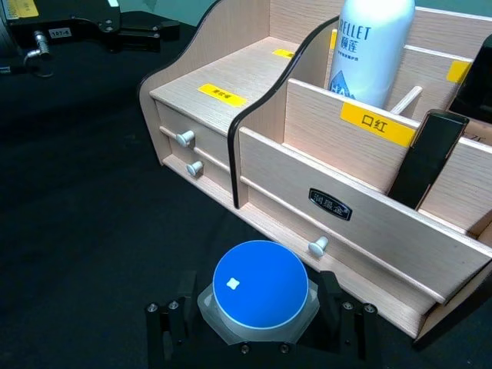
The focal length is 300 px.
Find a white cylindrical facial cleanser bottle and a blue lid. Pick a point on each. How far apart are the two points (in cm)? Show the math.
White cylindrical facial cleanser bottle: at (373, 26), depth: about 17.7 cm
Blue lid: at (260, 284), depth: about 16.8 cm
Gap in the image plane: about 16.3 cm
Depth gap = 17.7 - 16.8 = 0.9 cm
Straight-line distance = sqrt(gap in the image plane^2 + depth gap^2) = sqrt(16.3^2 + 0.9^2) = 16.3 cm
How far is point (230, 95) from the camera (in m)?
0.26
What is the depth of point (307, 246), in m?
0.24
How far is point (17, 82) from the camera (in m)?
0.48
